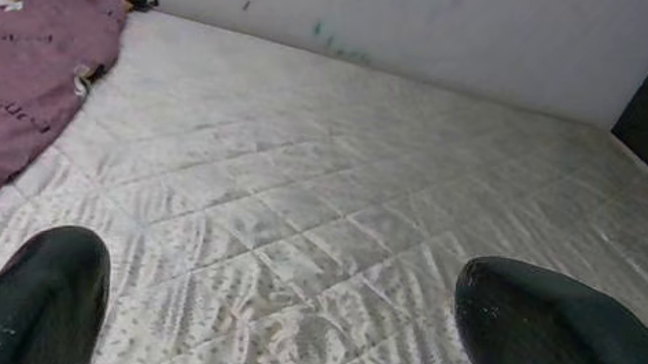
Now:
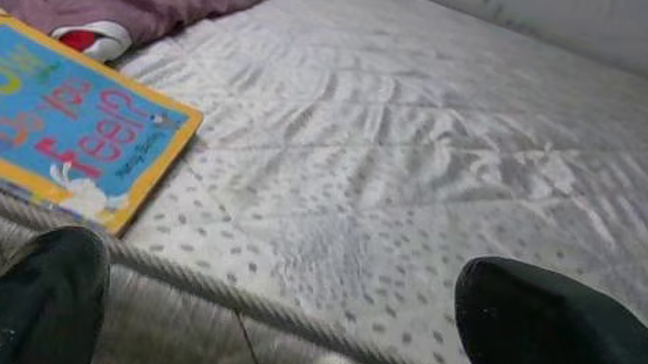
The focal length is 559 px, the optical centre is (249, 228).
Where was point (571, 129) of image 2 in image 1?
[379, 227]
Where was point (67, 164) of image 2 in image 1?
out of view
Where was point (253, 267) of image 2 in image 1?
out of view
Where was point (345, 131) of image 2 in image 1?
[143, 345]
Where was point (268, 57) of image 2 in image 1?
hidden
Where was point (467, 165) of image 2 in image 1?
[266, 346]
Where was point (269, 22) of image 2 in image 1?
[78, 161]
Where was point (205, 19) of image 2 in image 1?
[4, 187]
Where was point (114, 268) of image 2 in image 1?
out of view
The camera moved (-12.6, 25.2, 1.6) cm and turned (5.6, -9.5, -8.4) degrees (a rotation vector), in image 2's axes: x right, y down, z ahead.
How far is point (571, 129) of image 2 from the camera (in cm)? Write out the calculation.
Same point in image 1: (379, 227)
Lens distortion: small
With the camera's turn undone = (379, 227) rotated by (-5.6, 9.5, 8.4) degrees = (477, 311)
Shift in y = 311 - 129 = 182 px
Pixels from centre = 311 - 228 = 83 px
Depth = (focal length · move down - pixels from centre · move ahead) / shift = (559 · 25.2 - 83 · 1.6) / 182 = (14086.8 - 132.8) / 182 = 13954 / 182 = 76.7 cm
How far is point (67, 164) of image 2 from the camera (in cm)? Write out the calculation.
Same point in image 1: out of view, so can't triangulate
Depth ≈ 34.3 cm
